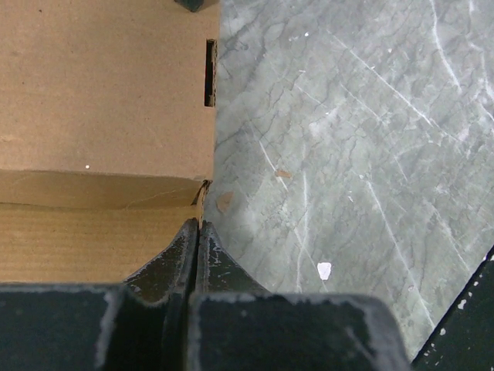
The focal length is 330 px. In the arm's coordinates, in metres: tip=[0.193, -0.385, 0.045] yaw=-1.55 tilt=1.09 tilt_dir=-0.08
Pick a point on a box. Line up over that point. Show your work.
Box: at (51, 93)
Where the gripper would land: (194, 230)
Gap right in the picture ~ -0.061 m
Gap up in the picture ~ 0.046 m
Picture right, in the arm's axes = (cos(yaw), sin(yaw)) = (cos(-1.55), sin(-1.55)) = (0.021, -1.000)
Picture up, in the arm's axes = (-sin(yaw), cos(yaw)) = (1.000, 0.021)
Move = gap right * picture right + gap up * picture up = -0.061 * (0.021, -1.000) + 0.046 * (1.000, 0.021) = (0.045, 0.062) m
Goal = tip + move = (0.193, -0.385) + (0.045, 0.062) = (0.238, -0.323) m
Distance to move = sqrt(0.045**2 + 0.062**2) = 0.077 m
Lined up already (within 0.02 m)? 0.077 >= 0.02, so no
